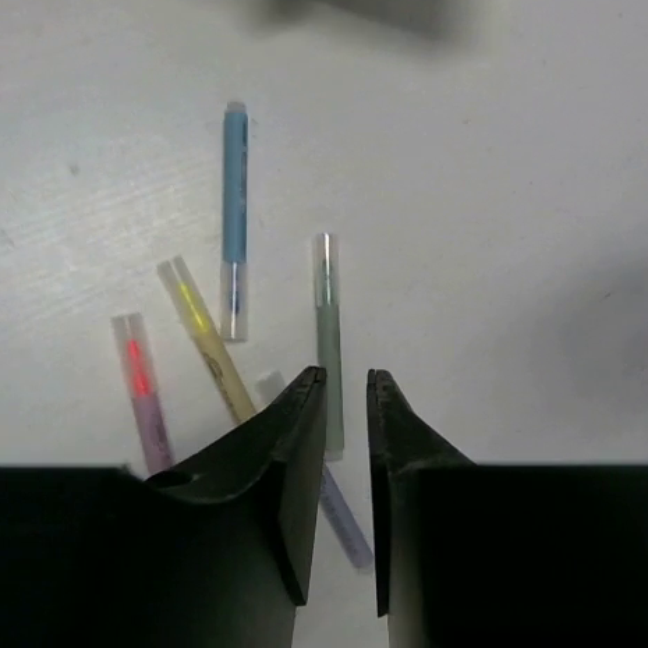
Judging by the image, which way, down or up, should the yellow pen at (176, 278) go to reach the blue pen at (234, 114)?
Up.
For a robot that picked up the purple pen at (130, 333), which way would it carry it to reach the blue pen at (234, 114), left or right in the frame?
Right.
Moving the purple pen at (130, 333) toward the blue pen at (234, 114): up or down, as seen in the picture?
Up.
